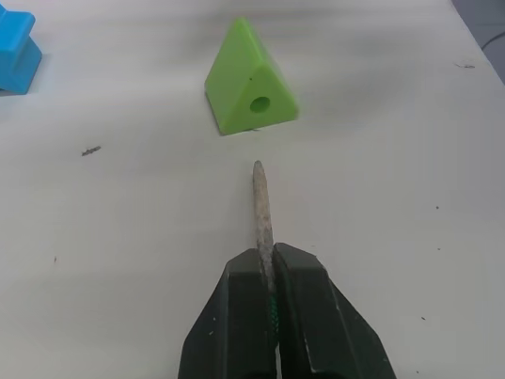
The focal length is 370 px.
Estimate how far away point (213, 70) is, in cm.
14.5
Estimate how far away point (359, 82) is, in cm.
15.3
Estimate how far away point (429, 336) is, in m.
0.097
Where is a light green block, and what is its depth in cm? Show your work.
Position in the image: (247, 83)
Edge pixels: (227, 33), (261, 127)
Size in pixels = √((261 - 227)² + (127 - 33)²) = 100 px
True size ≈ 3.7 cm
Depth = focal length · true size / size in pixels = 370 · 3.7 / 100 = 13.7 cm
